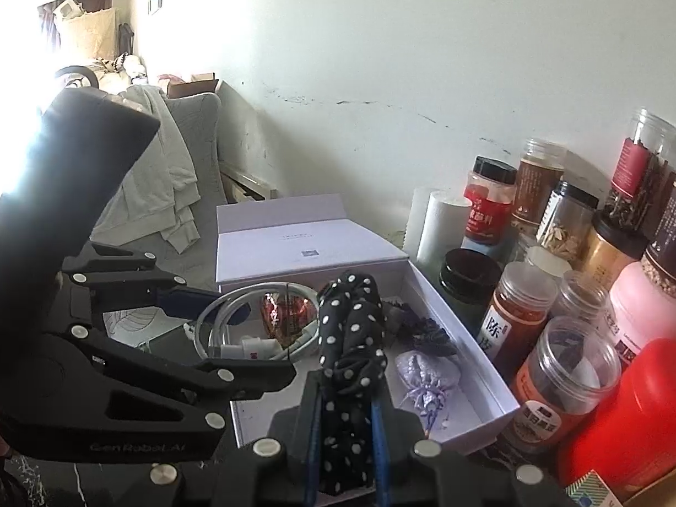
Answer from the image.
To pick up the black polka-dot scrunchie, how wide is it across? Tell me briefly.

0.8 inches, roughly.

Depth of the black polka-dot scrunchie from the viewer? Tell me briefly.

About 4.5 inches from the camera.

